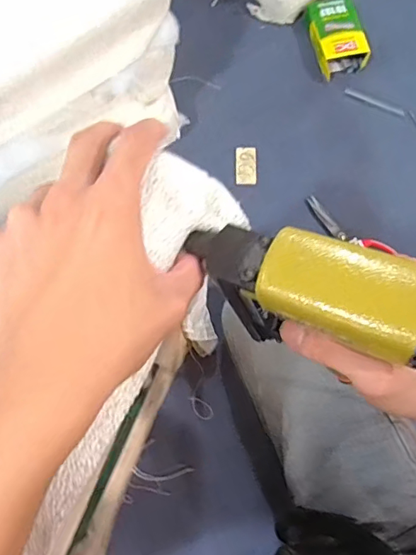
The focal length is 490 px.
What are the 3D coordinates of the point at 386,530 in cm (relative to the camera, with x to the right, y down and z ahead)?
(18.3, 26.0, 48.8)

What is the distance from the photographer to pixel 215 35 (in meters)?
0.851

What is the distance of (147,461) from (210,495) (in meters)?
0.098

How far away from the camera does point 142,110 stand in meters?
0.720

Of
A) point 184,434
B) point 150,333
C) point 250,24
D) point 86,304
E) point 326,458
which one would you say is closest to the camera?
point 86,304

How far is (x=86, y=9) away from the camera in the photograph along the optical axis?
0.580 m

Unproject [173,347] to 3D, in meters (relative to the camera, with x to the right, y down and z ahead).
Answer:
(-0.043, 0.088, 0.603)

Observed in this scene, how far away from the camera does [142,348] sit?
22.4 centimetres

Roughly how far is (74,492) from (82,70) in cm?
51.9

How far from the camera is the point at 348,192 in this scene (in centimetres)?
78.6

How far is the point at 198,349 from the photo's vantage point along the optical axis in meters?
0.684

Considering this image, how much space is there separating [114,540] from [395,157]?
717 millimetres

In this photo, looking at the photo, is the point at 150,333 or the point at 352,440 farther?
the point at 352,440

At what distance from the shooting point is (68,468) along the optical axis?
232 millimetres

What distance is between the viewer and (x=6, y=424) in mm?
192

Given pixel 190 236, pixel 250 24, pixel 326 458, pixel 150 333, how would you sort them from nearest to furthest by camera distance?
pixel 150 333, pixel 190 236, pixel 326 458, pixel 250 24

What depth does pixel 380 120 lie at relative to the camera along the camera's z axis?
0.820 m

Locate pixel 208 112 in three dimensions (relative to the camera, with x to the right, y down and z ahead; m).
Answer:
(0.000, -0.271, 0.820)

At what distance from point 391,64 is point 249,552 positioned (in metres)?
0.803

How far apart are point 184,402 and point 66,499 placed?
0.459 meters

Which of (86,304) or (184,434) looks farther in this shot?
(184,434)

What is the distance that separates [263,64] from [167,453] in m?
0.646

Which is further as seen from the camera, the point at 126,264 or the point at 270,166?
the point at 270,166
